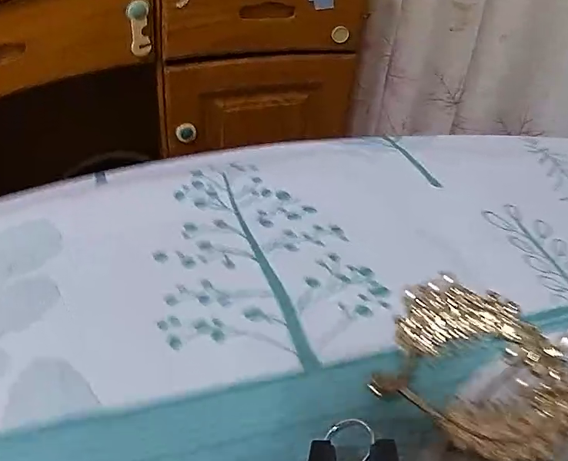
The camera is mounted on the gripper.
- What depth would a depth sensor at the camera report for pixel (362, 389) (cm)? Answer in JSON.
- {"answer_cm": 14.2}
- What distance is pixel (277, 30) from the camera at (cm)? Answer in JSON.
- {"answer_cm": 73.6}
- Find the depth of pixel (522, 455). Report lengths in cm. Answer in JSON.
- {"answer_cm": 11.8}
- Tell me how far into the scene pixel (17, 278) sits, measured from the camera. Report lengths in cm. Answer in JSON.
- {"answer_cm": 17.9}
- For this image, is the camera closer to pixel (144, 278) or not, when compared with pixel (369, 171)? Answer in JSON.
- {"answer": true}
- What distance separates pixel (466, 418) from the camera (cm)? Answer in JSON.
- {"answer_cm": 13.2}
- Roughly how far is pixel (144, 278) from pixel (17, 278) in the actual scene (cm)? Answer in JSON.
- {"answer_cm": 5.9}
